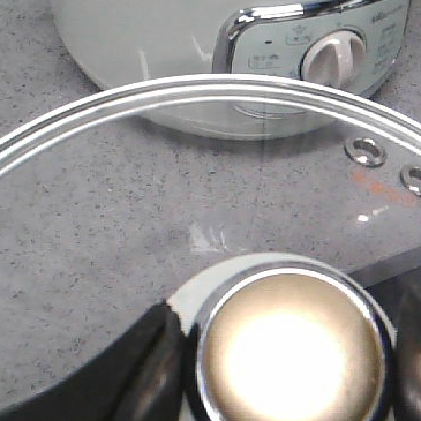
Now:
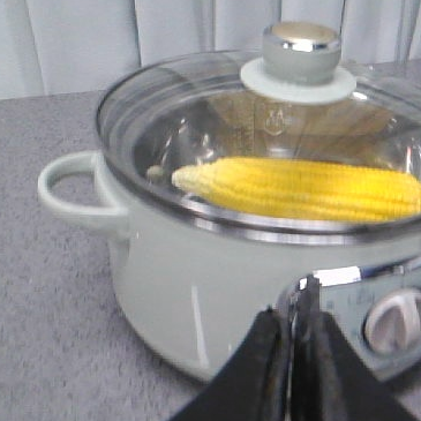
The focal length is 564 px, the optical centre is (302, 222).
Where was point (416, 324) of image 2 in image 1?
[349, 66]
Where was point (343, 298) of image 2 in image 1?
[280, 35]
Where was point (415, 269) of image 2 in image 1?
[354, 8]
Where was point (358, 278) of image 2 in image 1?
[296, 14]
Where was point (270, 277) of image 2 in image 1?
[210, 11]
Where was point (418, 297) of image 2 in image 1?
[353, 37]
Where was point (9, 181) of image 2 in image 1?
out of view
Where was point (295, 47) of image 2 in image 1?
out of view
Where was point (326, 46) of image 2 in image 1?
out of view
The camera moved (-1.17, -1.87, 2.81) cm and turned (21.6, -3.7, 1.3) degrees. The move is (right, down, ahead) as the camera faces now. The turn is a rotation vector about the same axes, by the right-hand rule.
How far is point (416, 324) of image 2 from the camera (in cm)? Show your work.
In image 1: (349, 66)
Lens distortion: small
With the camera's turn undone = (349, 66) rotated by (-21.6, 3.7, -1.3) degrees = (383, 281)
Disparity in y = 281 − 324 = -43 px
Pixels from centre = 281 − 222 = 59 px
Depth = (focal length × move down − pixels from centre × move ahead) / disparity = (564 × (-1.87) − 59 × 2.81) / (-43) = (-1054.68 − 165.79) / (-43) = -1220.47 / (-43) = 28.4 cm
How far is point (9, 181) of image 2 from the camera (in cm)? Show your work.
In image 1: out of view, so can't triangulate
Estimated depth ≈ 53.2 cm
